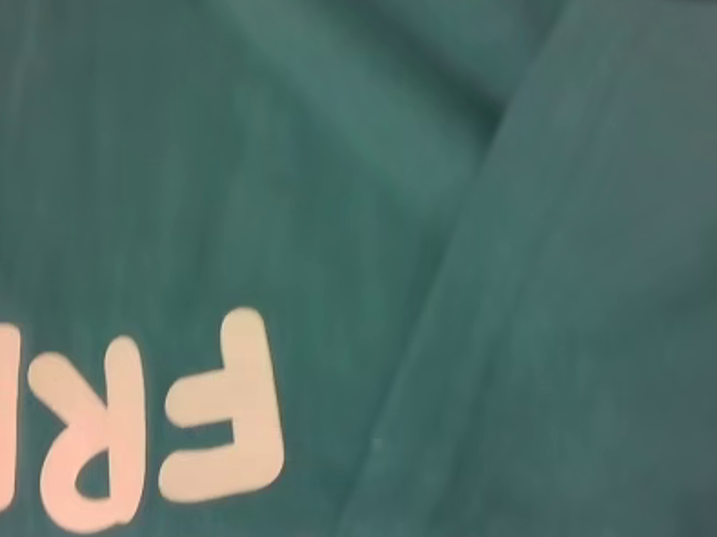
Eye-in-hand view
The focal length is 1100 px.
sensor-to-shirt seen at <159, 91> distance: 315 mm
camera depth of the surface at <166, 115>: 312 mm
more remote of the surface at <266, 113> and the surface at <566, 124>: the surface at <266, 113>
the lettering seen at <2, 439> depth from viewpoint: 300 mm
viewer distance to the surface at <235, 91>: 307 mm
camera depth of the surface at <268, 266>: 290 mm
